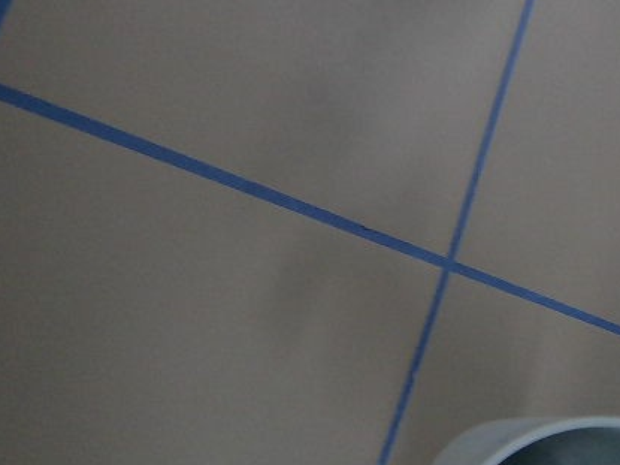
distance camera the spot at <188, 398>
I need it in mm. The depth is 514 mm.
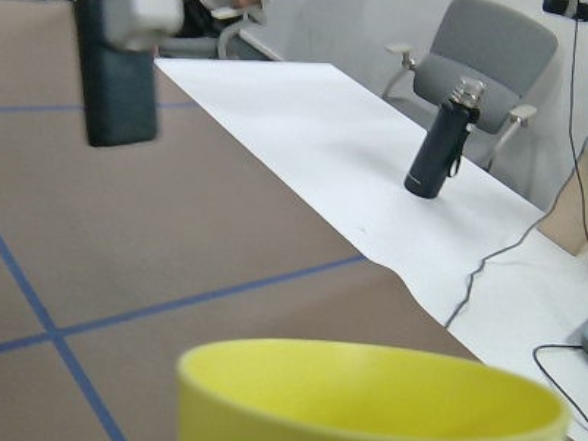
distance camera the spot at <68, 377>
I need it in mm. The depth is 543 mm.
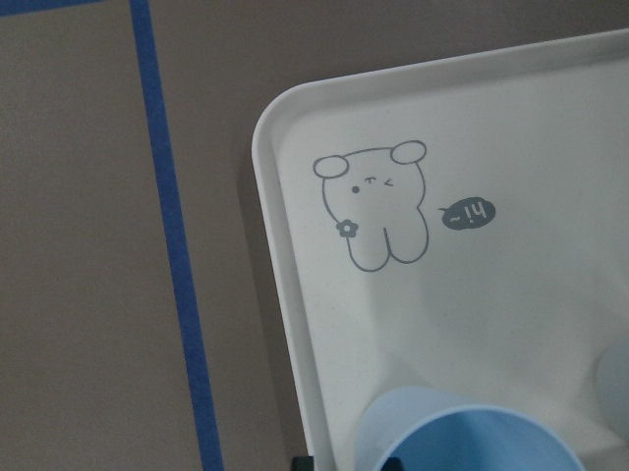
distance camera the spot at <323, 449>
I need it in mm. The depth is 222 mm.
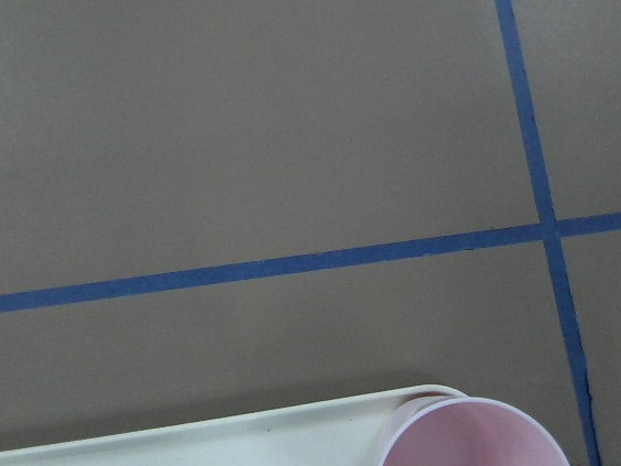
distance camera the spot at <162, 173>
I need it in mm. The depth is 301 mm.
